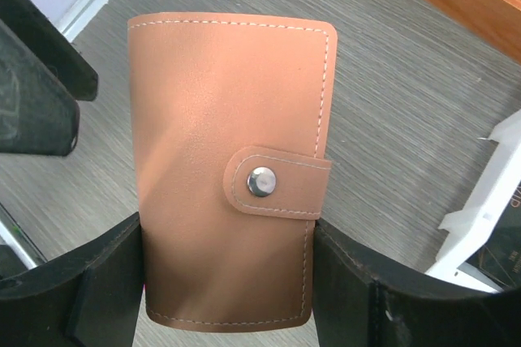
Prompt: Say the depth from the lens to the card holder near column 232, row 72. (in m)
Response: 0.108

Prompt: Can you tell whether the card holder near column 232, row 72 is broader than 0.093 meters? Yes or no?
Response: no

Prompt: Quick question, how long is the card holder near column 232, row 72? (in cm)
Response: 10.1

